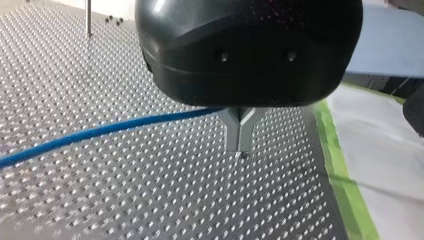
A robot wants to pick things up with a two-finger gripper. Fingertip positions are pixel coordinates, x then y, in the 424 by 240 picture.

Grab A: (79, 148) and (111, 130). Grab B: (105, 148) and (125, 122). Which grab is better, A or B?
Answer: B

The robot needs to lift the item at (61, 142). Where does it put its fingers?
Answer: [[91, 126], [100, 152]]

